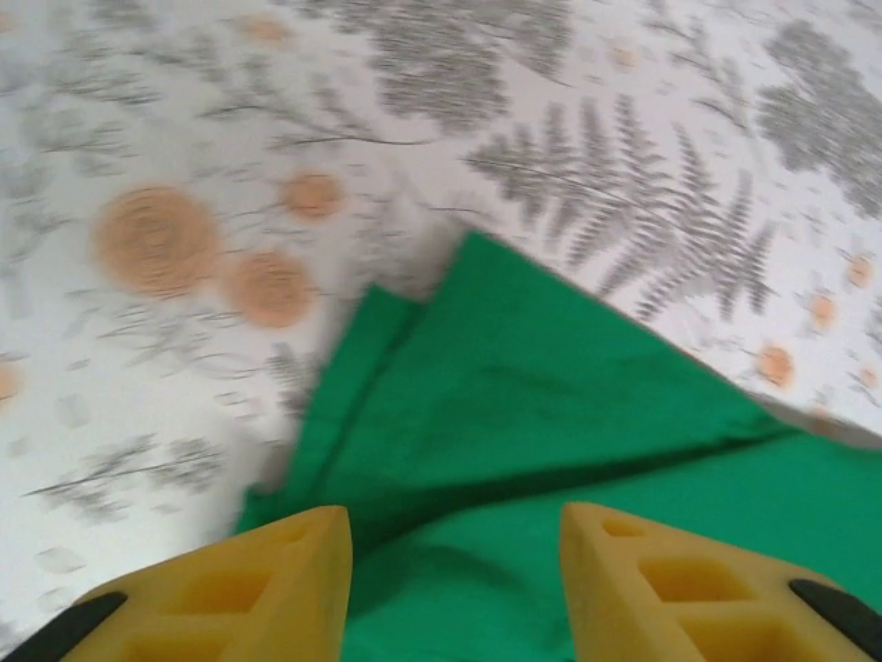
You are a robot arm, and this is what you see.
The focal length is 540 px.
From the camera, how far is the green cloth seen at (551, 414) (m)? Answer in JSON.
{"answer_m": 0.205}

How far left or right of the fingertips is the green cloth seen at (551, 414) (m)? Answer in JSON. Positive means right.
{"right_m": 0.038}

